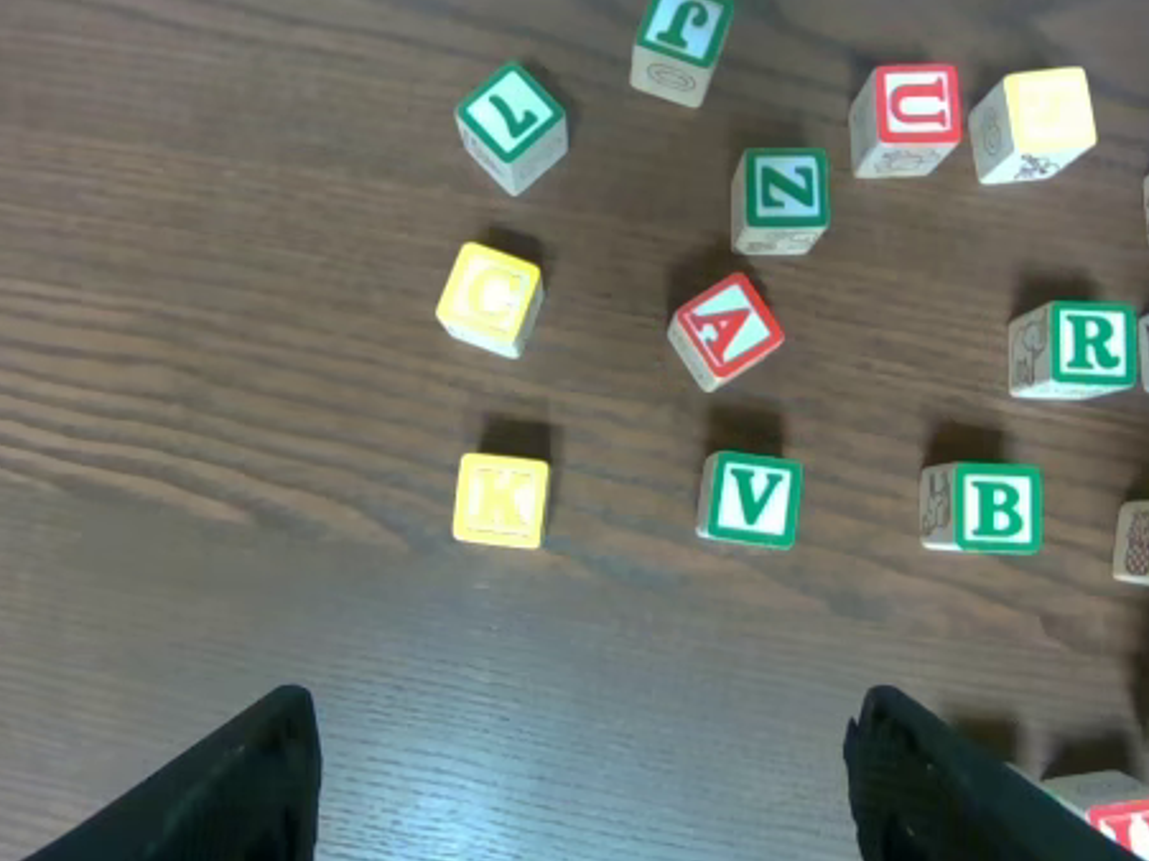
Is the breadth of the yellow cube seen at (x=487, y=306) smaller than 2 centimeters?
no

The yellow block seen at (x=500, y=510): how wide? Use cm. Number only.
3.1

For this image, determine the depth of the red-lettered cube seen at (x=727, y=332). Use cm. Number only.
28.9

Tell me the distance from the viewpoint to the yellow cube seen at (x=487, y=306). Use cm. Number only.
29.2

